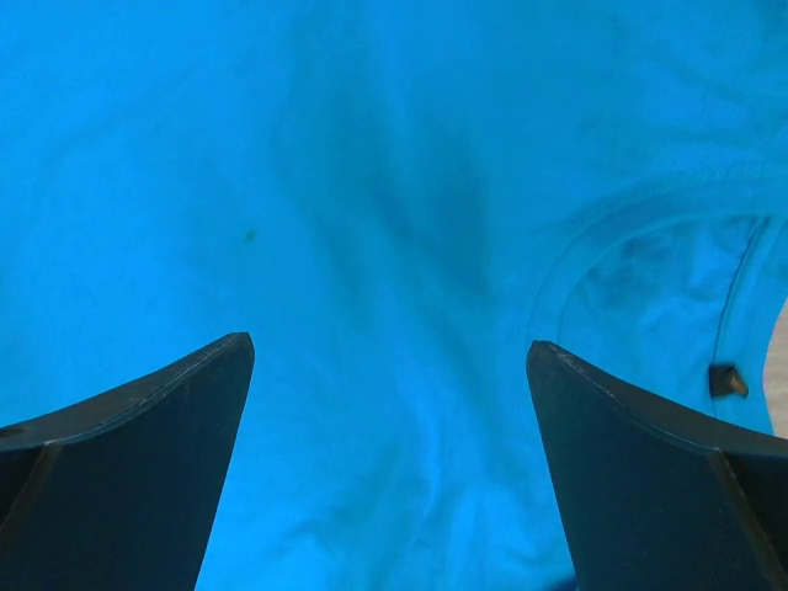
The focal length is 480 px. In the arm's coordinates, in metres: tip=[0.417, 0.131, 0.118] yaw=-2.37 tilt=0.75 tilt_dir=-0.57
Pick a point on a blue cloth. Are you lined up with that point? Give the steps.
Blue cloth: at (403, 190)
Going straight down, the gripper lands at: (429, 303)
Error right in the picture ~ -0.014 m
Error up in the picture ~ 0.056 m
Picture right, in the arm's axes = (cos(yaw), sin(yaw)) = (cos(-2.37), sin(-2.37)) = (-0.717, -0.697)
Picture up, in the arm's axes = (-sin(yaw), cos(yaw)) = (0.697, -0.717)
Move = error right * picture right + error up * picture up = -0.014 * (-0.717, -0.697) + 0.056 * (0.697, -0.717) = (0.049, -0.030) m
New position = tip + move = (0.417, 0.131) + (0.049, -0.030) = (0.466, 0.101) m
Length of the move = sqrt(0.049**2 + (-0.030)**2) = 0.057 m
Lined up (within 0.02 m)? 0.057 >= 0.02, so no
